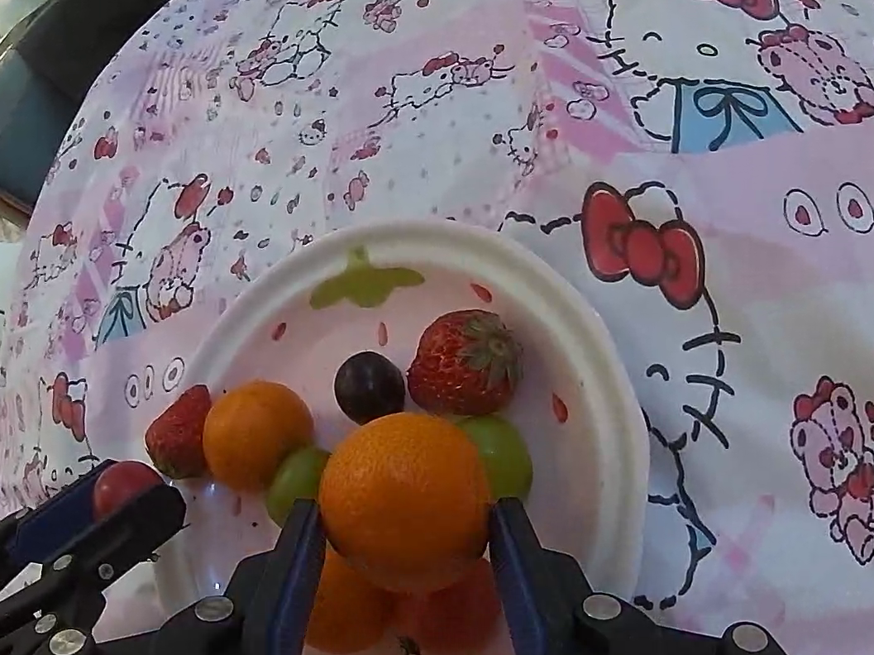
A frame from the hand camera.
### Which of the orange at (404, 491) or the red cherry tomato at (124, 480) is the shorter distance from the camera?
orange

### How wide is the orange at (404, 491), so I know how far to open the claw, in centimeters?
3.8

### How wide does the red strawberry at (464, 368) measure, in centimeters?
3.4

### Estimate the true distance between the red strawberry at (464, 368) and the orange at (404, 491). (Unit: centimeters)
5.4

